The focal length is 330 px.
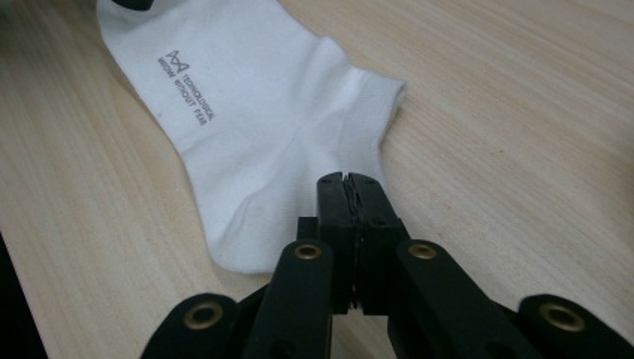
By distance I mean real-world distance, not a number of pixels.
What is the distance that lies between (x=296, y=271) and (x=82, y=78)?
0.164 m

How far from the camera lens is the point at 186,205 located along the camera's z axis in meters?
0.124

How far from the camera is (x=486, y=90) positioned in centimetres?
13.4

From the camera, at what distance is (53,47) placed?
17.2 cm

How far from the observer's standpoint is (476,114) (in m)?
0.129

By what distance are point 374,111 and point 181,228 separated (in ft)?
0.267

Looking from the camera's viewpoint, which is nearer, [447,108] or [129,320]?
[129,320]

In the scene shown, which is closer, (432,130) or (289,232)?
(289,232)

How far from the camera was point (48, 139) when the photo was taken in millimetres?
145

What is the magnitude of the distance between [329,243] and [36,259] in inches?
4.70

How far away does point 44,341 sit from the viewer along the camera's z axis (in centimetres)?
10.8

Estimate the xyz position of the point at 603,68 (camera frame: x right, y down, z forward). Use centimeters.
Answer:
(11.8, -4.6, 13.3)

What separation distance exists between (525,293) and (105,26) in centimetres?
21.4

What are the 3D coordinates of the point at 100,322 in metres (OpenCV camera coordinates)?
(-0.073, 0.048, 0.109)

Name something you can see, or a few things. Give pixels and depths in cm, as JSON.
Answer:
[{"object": "sock", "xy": [256, 112], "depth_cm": 12.3}]

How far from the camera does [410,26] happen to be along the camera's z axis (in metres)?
0.153

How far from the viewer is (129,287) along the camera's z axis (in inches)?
4.44

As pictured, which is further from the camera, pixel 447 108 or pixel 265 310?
pixel 447 108
